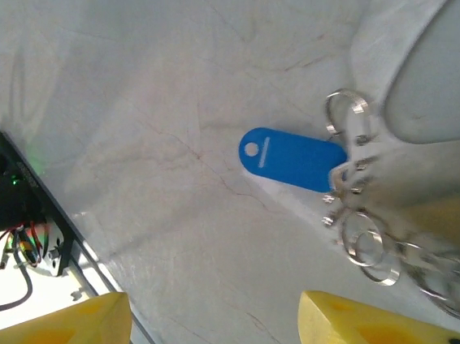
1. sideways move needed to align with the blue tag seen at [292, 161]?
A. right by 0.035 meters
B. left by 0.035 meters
A
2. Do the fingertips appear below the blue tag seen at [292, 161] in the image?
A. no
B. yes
B
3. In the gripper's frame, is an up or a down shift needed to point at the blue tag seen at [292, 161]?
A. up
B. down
A
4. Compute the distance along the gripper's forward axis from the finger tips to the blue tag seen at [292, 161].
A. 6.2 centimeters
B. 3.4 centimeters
A
